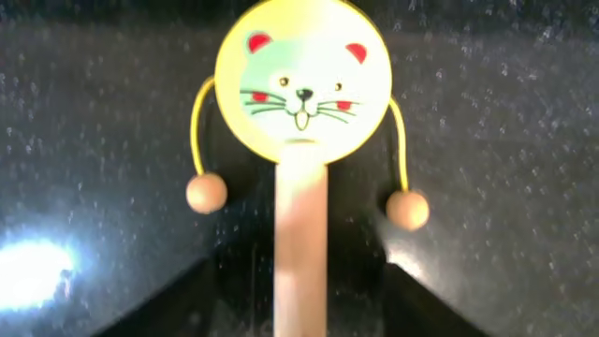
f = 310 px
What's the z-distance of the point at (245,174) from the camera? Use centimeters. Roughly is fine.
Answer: 10
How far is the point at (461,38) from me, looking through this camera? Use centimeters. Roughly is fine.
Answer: 10
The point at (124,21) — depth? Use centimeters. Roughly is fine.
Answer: 9
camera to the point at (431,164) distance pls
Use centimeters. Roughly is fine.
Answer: 10
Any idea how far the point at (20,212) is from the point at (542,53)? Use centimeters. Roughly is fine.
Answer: 17
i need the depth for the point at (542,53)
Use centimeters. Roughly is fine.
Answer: 10
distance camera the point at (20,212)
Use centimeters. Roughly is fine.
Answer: 10
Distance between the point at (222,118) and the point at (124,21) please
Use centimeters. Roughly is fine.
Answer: 4
